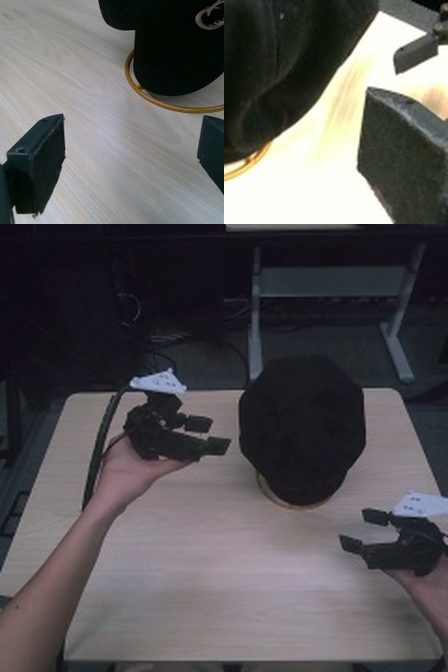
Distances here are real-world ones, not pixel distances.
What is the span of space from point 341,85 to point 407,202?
0.361 m

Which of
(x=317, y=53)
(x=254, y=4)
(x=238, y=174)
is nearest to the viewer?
(x=254, y=4)

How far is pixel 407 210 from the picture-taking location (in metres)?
0.091

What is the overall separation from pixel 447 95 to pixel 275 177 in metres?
0.231

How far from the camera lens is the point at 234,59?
0.187 m

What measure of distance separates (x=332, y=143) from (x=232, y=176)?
0.105 m

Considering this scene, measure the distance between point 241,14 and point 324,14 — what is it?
45mm

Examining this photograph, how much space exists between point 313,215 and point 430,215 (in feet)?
0.904

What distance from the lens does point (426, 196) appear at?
0.085 m

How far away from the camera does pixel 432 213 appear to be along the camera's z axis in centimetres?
8.4

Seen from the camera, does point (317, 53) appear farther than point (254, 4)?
Yes

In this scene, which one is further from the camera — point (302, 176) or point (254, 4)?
point (302, 176)

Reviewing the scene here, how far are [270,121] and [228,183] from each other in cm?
11.6

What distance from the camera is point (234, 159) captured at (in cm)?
34.7

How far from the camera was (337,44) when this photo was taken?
22.1 centimetres

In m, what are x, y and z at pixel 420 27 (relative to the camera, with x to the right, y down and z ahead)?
(0.271, -0.286, 1.483)

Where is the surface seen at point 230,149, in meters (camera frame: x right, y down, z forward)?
(-0.066, 0.024, 0.252)

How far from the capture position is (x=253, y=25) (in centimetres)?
17.9

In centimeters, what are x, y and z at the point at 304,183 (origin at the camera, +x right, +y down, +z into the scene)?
(-2.9, 6.2, 36.3)

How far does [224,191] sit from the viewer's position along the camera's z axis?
33.0 cm

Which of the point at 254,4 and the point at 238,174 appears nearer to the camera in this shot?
the point at 254,4

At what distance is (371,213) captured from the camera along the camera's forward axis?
371 millimetres

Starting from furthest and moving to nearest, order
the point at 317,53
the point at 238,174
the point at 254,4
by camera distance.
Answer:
1. the point at 238,174
2. the point at 317,53
3. the point at 254,4
